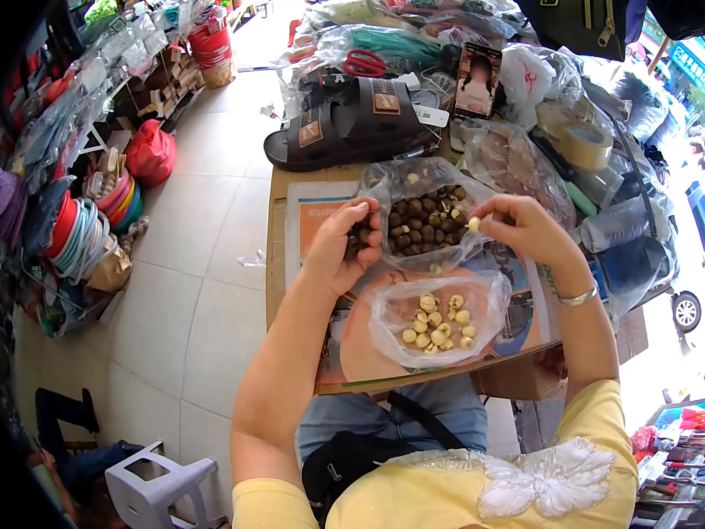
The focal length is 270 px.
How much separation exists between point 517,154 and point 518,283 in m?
0.203

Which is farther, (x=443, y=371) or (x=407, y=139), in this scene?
(x=407, y=139)

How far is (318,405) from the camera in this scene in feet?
1.663

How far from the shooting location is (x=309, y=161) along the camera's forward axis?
396mm

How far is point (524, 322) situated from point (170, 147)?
1956 mm

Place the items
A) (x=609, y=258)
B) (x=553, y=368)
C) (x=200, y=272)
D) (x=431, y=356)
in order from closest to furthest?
(x=431, y=356) → (x=609, y=258) → (x=553, y=368) → (x=200, y=272)

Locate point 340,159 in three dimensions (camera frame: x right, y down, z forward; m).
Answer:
(-0.022, -0.160, 0.392)

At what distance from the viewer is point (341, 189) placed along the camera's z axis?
1.281ft

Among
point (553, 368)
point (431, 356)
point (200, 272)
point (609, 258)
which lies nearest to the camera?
point (431, 356)

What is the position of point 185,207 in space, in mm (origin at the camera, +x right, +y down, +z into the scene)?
(-980, -314, 1326)

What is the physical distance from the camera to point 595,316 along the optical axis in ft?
0.730

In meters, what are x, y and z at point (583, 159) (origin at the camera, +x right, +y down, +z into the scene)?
(0.405, -0.188, 0.322)

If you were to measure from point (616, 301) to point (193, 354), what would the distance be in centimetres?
142.1

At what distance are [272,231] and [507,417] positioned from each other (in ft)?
4.017

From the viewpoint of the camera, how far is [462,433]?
1.410ft

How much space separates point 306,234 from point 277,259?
0.053 metres

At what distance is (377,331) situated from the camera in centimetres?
28.2

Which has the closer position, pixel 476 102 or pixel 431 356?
pixel 431 356

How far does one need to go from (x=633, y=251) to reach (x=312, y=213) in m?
0.611

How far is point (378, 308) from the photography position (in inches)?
11.26

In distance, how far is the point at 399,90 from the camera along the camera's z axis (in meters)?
0.342

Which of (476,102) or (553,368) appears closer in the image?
(476,102)

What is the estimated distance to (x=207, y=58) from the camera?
1441mm
